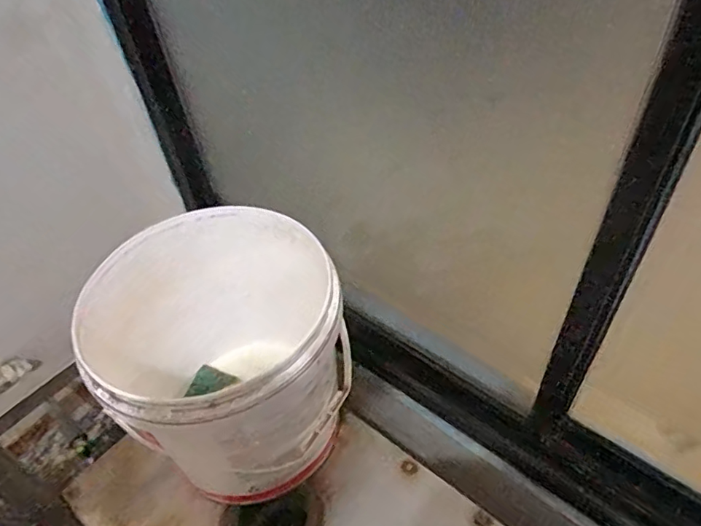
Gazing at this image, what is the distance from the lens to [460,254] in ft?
2.39

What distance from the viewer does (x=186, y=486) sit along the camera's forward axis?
2.477 ft

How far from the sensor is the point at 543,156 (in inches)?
25.84

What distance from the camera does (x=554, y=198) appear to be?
672 mm

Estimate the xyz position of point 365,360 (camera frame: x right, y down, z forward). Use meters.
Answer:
(0.023, 0.147, 0.793)

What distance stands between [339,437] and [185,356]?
0.27 m

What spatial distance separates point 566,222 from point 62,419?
1.05m

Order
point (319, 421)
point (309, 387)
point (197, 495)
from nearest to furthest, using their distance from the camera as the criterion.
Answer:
point (309, 387) → point (319, 421) → point (197, 495)

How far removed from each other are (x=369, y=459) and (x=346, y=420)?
65mm

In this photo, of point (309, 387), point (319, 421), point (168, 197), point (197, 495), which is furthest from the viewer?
point (168, 197)

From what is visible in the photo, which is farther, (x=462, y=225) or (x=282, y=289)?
(x=282, y=289)

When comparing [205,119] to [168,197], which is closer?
[205,119]

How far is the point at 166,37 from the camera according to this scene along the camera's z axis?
29.22 inches

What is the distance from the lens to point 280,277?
861mm

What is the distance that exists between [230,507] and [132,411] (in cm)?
28.6

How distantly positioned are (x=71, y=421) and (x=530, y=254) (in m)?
1.00

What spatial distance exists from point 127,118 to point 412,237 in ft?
2.15

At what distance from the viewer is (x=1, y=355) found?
3.101 feet

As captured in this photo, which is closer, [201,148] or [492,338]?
[492,338]

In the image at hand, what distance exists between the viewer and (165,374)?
2.672ft

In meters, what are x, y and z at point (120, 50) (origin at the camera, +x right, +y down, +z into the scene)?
(-0.335, -0.310, 0.768)

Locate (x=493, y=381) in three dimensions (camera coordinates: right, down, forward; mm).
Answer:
(208, 172, 766)

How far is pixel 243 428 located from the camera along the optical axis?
0.57 meters
